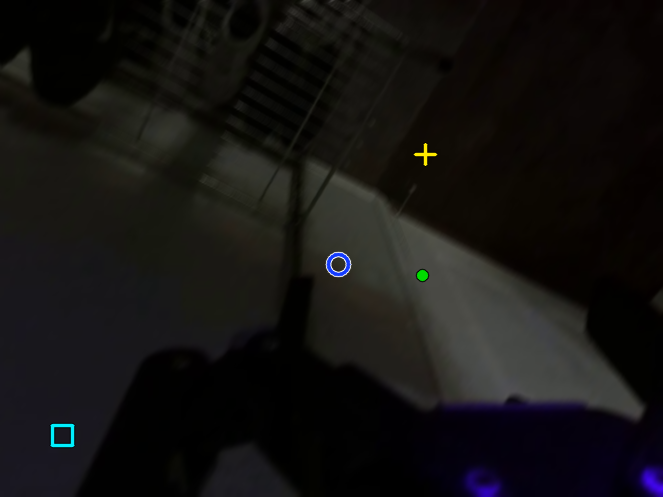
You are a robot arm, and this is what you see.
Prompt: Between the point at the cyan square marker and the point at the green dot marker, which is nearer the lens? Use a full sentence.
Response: Comparing how far the point at the green dot marker and the point at the cyan square marker are from the camera, the nearer is the point at the cyan square marker.

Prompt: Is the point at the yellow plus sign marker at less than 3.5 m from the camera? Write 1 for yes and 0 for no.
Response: 1

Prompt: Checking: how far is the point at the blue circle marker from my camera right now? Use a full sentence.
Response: The depth at the point at the blue circle marker is 1.05 m.

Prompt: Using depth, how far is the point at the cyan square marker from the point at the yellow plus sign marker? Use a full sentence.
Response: distance from the point at the cyan square marker to the point at the yellow plus sign marker is roughly 1.42 m

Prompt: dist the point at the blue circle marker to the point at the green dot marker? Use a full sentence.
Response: The real-world distance between the point at the blue circle marker and the point at the green dot marker is approximately 0.34 m.

